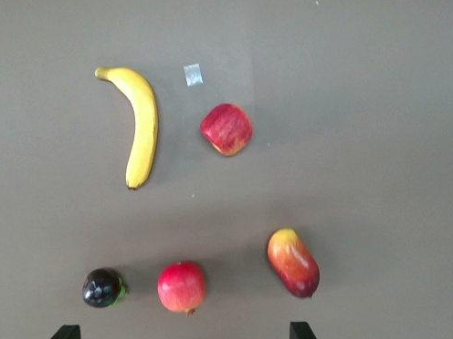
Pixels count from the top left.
Which sideways direction, as seen in the image, moves the gripper away from the apple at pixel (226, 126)? Answer: Left.
Please indicate whether the robot's gripper is to the left or right of the banana in the image. Answer: Right.
